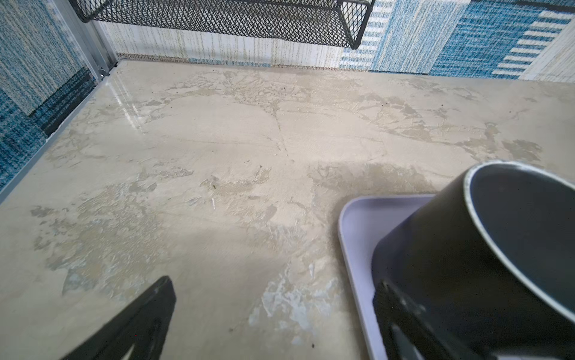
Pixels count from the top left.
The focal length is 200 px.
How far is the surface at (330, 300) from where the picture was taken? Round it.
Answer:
15 centimetres
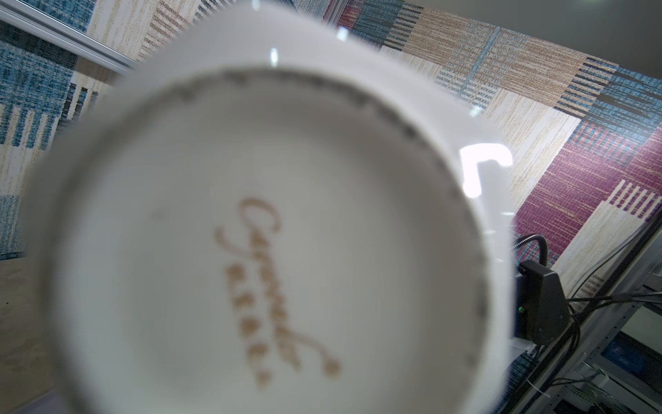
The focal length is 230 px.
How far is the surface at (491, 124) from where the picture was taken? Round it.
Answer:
65 centimetres
